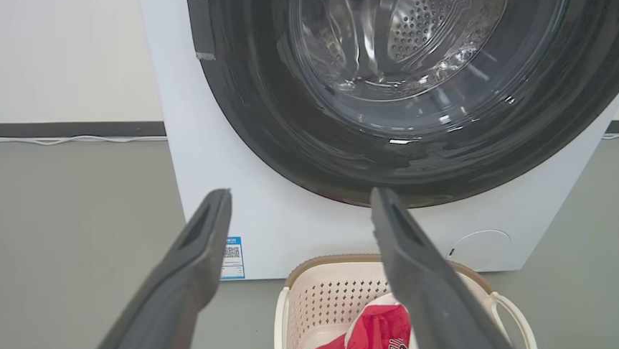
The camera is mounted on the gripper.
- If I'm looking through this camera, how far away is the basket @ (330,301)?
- Roughly 56.3 cm.
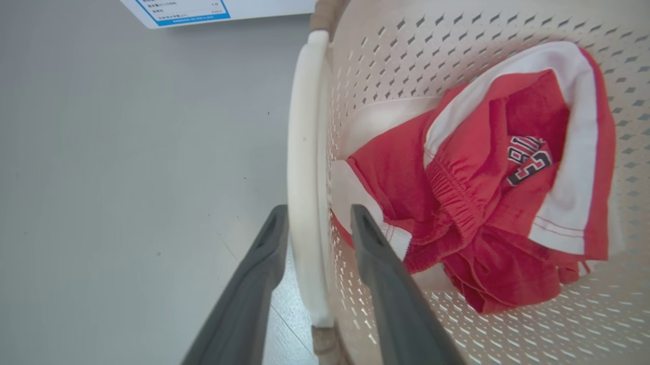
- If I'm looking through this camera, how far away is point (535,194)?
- Roughly 15.8 cm.
